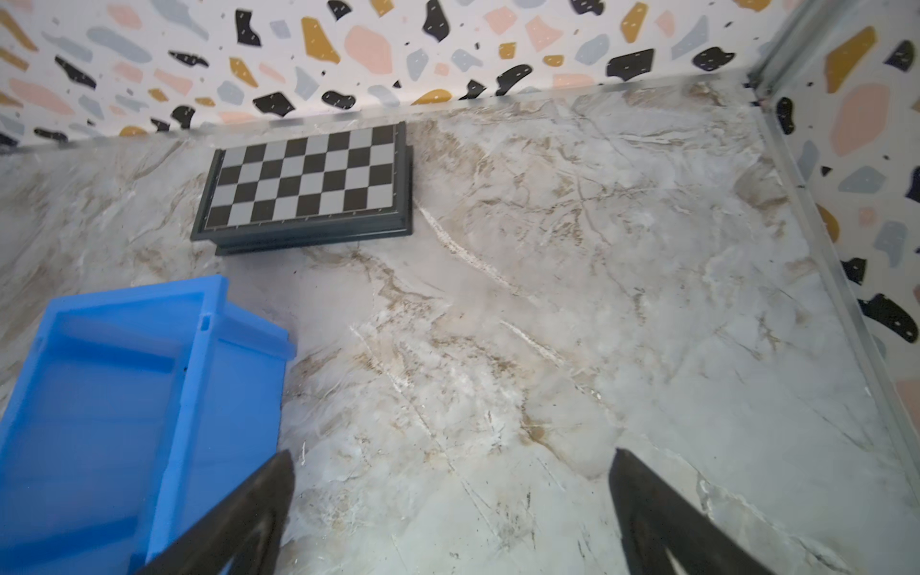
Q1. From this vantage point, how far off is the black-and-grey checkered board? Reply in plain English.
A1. About 14.6 in from the camera.

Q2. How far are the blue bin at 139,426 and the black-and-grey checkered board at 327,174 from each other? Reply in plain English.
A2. Looks like 11.6 in.

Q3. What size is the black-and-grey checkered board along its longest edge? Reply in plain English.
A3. It measures roughly 8.7 in.

